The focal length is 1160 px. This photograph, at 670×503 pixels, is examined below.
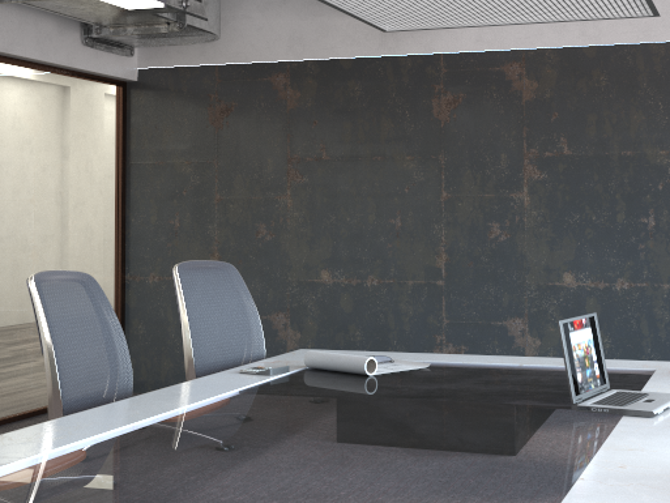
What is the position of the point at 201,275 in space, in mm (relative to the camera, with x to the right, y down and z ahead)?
(-591, 101, 5204)

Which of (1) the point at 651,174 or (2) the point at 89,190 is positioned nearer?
(1) the point at 651,174

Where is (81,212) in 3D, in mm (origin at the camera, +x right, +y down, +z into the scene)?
(-1874, -296, 8670)

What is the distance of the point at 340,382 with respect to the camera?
4344 millimetres

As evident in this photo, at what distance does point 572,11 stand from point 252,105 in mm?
3903

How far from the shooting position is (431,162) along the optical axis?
831 centimetres

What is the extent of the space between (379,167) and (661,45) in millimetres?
2180

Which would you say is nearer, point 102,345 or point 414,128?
point 102,345

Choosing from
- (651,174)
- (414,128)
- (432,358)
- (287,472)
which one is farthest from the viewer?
(414,128)

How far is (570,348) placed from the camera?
12.1 feet

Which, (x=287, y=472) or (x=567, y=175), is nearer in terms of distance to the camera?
(x=287, y=472)

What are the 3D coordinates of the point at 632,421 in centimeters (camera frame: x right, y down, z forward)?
(88, 50, 344)

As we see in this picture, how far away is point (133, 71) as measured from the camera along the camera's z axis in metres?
9.08

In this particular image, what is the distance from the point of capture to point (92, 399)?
4.26m

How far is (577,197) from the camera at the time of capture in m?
7.94

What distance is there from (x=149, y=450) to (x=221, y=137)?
595 cm

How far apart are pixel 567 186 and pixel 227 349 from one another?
3.58 m

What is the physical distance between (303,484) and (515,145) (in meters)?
5.69

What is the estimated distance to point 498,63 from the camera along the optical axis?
8.11m

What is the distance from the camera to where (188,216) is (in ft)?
29.6

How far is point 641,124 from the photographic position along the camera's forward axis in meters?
7.77

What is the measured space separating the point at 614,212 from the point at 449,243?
1.19 m

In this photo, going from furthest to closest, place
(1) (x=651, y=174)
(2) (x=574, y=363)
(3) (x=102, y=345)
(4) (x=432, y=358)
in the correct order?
(1) (x=651, y=174) → (4) (x=432, y=358) → (3) (x=102, y=345) → (2) (x=574, y=363)
